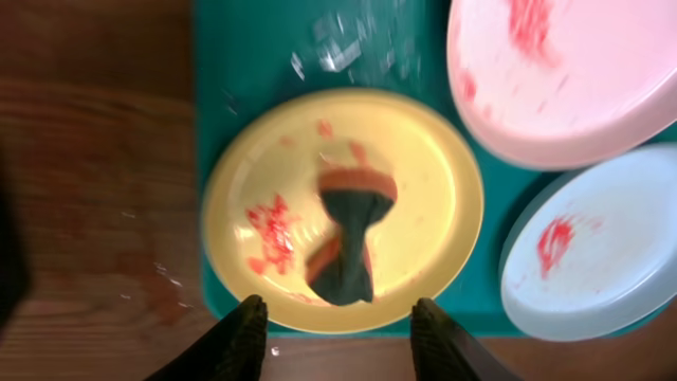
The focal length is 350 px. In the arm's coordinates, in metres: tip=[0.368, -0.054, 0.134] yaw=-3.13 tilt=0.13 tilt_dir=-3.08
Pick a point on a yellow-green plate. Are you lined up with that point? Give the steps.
Yellow-green plate: at (261, 192)
Spot straight below the gripper: (310, 148)
Error right in the image ≈ -0.033 m
Error up in the image ≈ -0.030 m
Image right, in the arm's axes = (cos(yaw), sin(yaw)) = (cos(-3.13), sin(-3.13)) = (-1.000, -0.012)
Image up, in the arm's axes = (-sin(yaw), cos(yaw)) = (0.012, -1.000)
Move = error right × image right + error up × image up = -0.033 × (-1.000, -0.012) + (-0.030) × (0.012, -1.000) = (0.033, 0.030) m
Target = tip + move = (0.368, -0.054) + (0.033, 0.030) = (0.401, -0.024) m
Length of the move = √(0.033² + 0.030²) = 0.045 m
Lined up (within 0.02 m)? 0.045 ≥ 0.02, so no
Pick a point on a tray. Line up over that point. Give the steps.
Tray: at (250, 37)
Spot straight below the gripper: (310, 148)
Error right in the image ≈ -0.032 m
Error up in the image ≈ 0.066 m
Image right, in the arm's axes = (cos(yaw), sin(yaw)) = (cos(-3.13), sin(-3.13)) = (-1.000, -0.012)
Image up, in the arm's axes = (-sin(yaw), cos(yaw)) = (0.012, -1.000)
Move = error right × image right + error up × image up = -0.032 × (-1.000, -0.012) + 0.066 × (0.012, -1.000) = (0.033, -0.066) m
Target = tip + move = (0.368, -0.054) + (0.033, -0.066) = (0.401, -0.120) m
Length of the move = √(0.033² + (-0.066)²) = 0.074 m
Already lined up (within 0.02 m)? 0.074 ≥ 0.02, so no
